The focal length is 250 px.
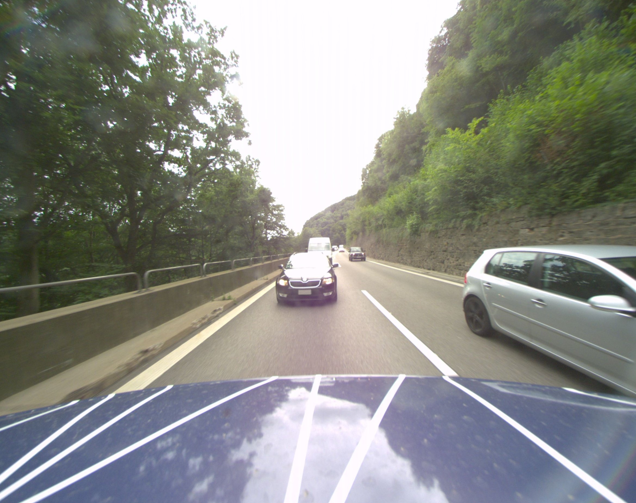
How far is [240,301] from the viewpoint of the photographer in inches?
306

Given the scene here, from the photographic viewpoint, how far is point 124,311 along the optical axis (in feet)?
13.7

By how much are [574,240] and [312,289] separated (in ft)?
23.1

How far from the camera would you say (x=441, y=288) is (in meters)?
5.06

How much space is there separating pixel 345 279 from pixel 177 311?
28.8ft

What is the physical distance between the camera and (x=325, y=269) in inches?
380

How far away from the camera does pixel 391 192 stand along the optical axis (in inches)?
1566

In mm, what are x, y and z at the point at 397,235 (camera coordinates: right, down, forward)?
(7067, -1426, 22019)

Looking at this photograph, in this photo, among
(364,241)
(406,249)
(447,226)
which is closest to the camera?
(447,226)

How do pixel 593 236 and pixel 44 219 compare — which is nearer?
pixel 593 236

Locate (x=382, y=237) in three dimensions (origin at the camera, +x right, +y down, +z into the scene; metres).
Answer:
(7.19, -1.51, 27.29)

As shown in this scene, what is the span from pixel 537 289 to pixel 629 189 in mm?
3658

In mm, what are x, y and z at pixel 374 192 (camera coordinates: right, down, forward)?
(14639, -15117, 63671)

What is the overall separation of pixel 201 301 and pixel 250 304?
161 centimetres

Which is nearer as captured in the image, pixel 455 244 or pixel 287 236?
pixel 455 244

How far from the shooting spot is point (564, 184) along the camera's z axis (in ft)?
22.7

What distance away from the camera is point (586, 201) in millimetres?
6233

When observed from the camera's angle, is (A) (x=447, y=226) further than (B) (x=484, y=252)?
Yes

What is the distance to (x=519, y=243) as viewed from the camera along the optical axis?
7963 millimetres

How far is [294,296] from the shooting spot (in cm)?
622

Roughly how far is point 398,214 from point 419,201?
6888mm

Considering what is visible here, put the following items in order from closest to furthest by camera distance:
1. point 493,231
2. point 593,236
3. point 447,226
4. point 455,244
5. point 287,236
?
point 593,236 → point 493,231 → point 455,244 → point 447,226 → point 287,236

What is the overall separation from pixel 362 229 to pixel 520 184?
39772 mm
